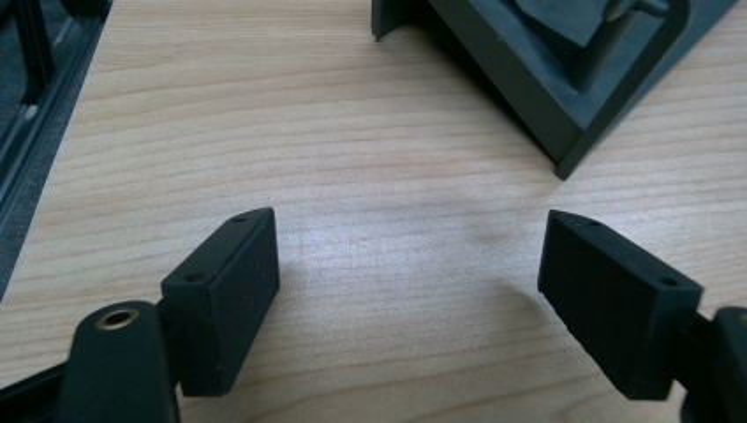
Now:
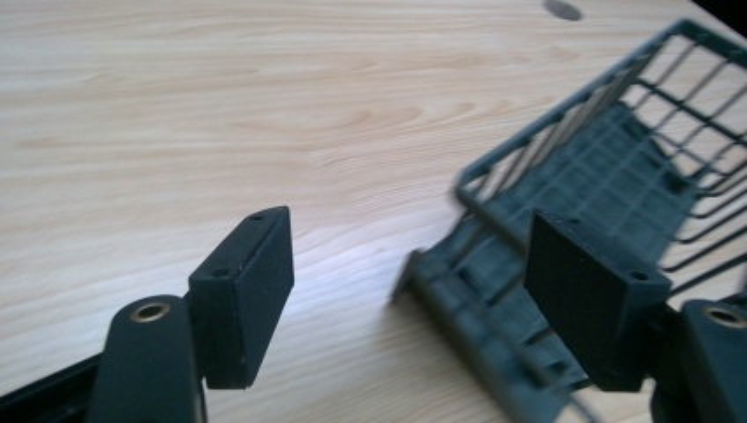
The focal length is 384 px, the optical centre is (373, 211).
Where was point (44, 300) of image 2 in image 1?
[253, 85]
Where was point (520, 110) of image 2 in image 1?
out of view
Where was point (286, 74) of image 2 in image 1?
out of view
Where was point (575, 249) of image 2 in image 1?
on the gripper
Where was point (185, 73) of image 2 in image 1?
out of view
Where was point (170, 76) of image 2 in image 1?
out of view
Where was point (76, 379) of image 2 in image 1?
on the gripper
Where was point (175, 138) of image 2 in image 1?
out of view
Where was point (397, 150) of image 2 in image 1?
out of view
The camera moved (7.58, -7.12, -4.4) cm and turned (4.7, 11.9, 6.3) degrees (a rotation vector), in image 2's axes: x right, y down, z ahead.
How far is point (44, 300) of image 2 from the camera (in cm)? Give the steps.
Same point in image 1: (253, 85)
Lens distortion: small
Corrected for the turn = (253, 85) rotated by (-4.7, -11.9, -6.3) degrees = (149, 128)
Parallax in y = 128 − 300 = -172 px
Pixels from centre = 128 − 211 = -83 px
Depth = (focal length × move down − pixels from centre × move ahead) / parallax = (384 × (-7.12) − (-83) × (-4.4)) / (-172) = (-2734.08 − 365.2) / (-172) = -3099.28 / (-172) = 18.0 cm
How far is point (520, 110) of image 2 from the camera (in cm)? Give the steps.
Same point in image 1: out of view, so can't triangulate
Estimated depth ≈ 32.6 cm
